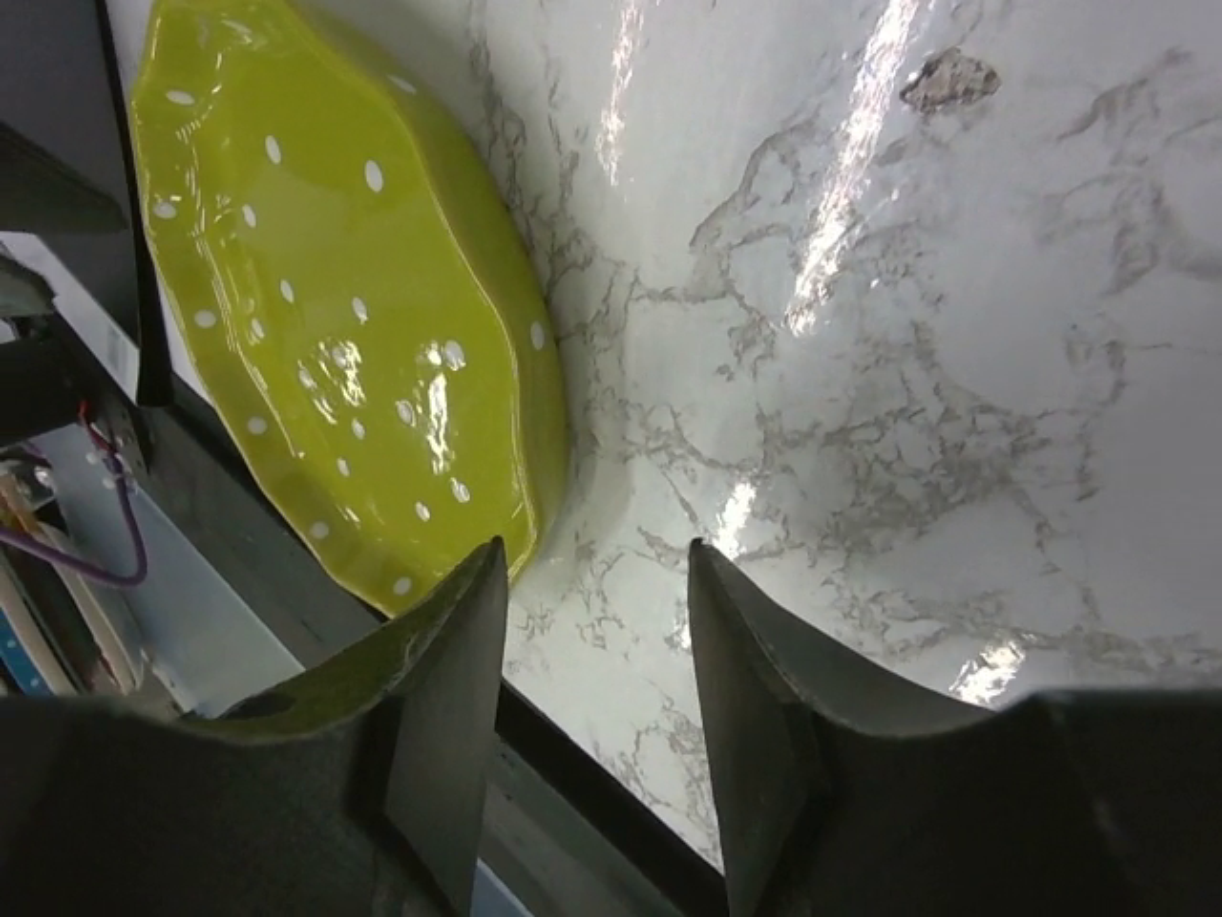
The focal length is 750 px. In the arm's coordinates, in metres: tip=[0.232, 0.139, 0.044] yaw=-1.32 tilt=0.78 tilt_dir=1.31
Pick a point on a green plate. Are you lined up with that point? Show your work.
Green plate: pixel (350, 285)
Going straight down, the gripper lands at: (700, 491)
Gap right in the picture ~ -0.120 m
Gap up in the picture ~ 0.029 m
Picture right, in the arm's axes = (cos(yaw), sin(yaw)) = (cos(-1.32), sin(-1.32)) = (0.248, -0.969)
Picture up, in the arm's axes = (-sin(yaw), cos(yaw)) = (0.969, 0.248)
Move = gap right * picture right + gap up * picture up = -0.120 * (0.248, -0.969) + 0.029 * (0.969, 0.248) = (-0.002, 0.123) m
Target = tip + move = (0.232, 0.139) + (-0.002, 0.123) = (0.230, 0.262) m
Length of the move = sqrt((-0.002)**2 + 0.123**2) = 0.123 m
Lined up (within 0.02 m)? 0.123 >= 0.02, so no
